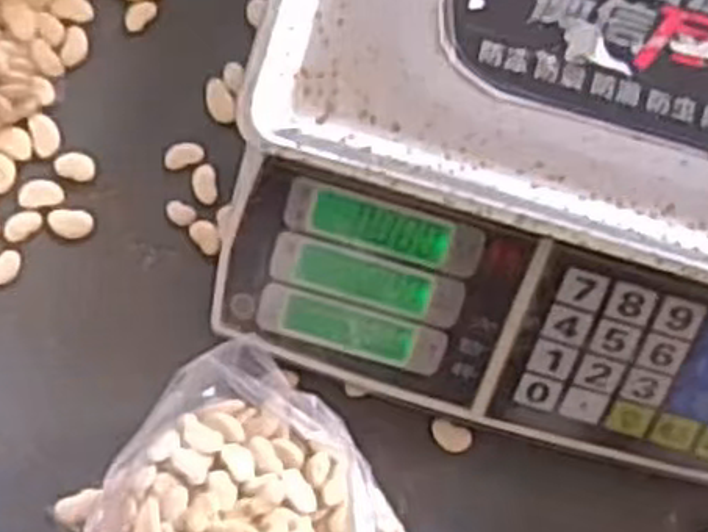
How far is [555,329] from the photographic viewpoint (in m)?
0.553

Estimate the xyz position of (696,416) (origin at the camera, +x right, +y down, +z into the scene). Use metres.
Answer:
(0.182, 0.080, 0.565)

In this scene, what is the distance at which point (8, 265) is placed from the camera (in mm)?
602

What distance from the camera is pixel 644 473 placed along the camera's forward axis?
603 mm

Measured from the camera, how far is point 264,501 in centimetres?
56.1

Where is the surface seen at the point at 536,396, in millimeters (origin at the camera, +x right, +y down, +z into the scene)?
(98, 70, 575)

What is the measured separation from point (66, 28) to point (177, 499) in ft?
0.875

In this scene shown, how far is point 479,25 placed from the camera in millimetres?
500

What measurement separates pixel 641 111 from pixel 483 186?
8.6cm

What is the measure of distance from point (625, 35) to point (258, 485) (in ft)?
0.958

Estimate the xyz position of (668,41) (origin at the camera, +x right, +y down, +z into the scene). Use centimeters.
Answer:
(15.0, -10.7, 50.0)

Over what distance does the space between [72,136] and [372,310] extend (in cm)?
19.9

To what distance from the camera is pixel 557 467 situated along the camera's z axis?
610mm

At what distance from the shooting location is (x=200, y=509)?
55.5 centimetres

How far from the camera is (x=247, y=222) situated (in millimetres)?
545

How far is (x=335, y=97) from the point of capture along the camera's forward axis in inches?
19.59

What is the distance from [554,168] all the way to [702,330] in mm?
121
